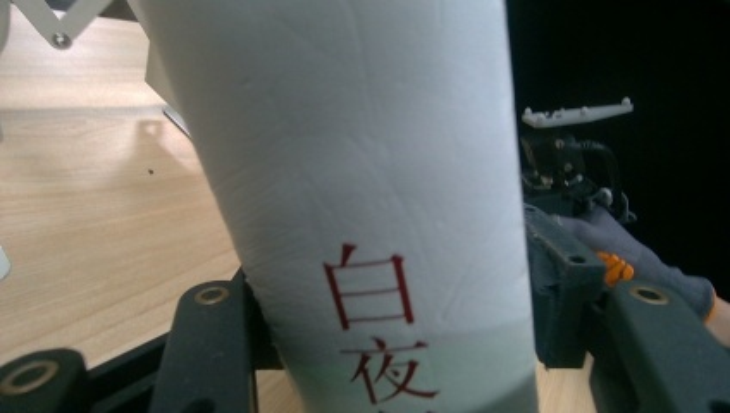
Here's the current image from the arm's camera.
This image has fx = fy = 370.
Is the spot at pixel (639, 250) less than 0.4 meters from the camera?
Yes
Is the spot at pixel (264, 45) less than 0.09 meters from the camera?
Yes
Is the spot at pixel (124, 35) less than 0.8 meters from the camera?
Yes
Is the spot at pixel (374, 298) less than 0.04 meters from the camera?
No
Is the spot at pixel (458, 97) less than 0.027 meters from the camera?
No
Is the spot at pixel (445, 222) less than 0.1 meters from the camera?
Yes
